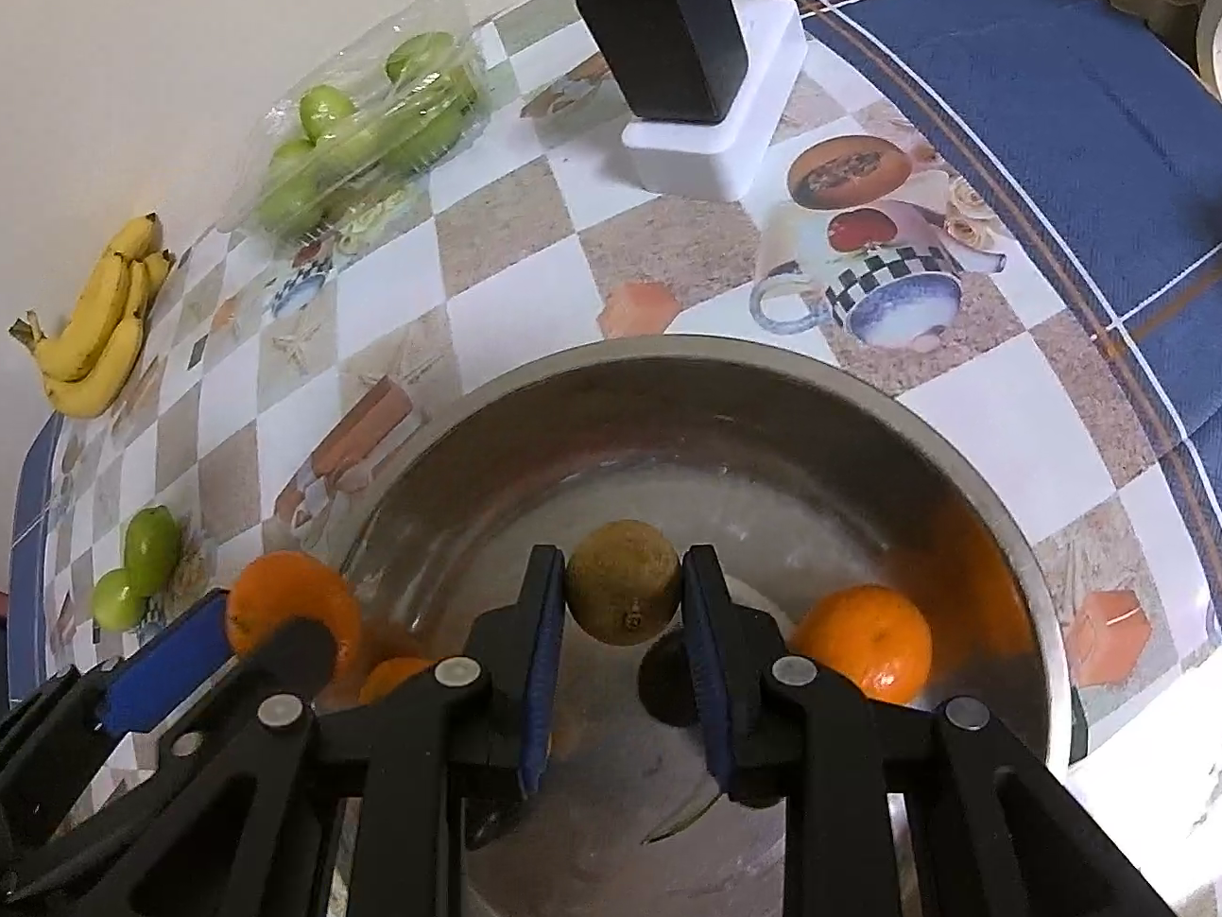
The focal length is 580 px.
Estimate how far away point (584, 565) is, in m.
0.11
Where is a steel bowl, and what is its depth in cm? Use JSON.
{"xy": [816, 483], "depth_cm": 15.8}
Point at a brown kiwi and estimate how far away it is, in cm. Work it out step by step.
Pixel: (621, 568)
Endpoints: (622, 520), (622, 645)
Size in pixels = 645 - 520 = 125 px
Physical size ≈ 2.6 cm
Distance from the camera = focal length × physical size / size in pixels = 580 × 2.6 / 125 = 12.1 cm
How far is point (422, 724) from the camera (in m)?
0.07
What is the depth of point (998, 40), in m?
0.20
